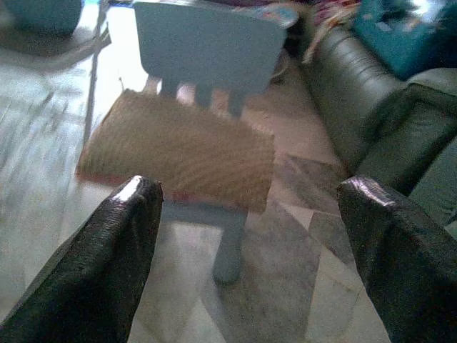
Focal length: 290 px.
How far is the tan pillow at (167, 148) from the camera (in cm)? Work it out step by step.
Physical size ≈ 41.2 cm
Edge pixels: (94, 131), (271, 173)
Size in the image = √((271 - 94)² + (173 - 131)²) = 182 px
Distance = focal length · physical size / size in the image = 290 · 41.2 / 182 = 65.6 cm
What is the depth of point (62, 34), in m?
0.969
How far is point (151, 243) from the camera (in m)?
0.092
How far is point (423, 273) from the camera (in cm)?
6.3
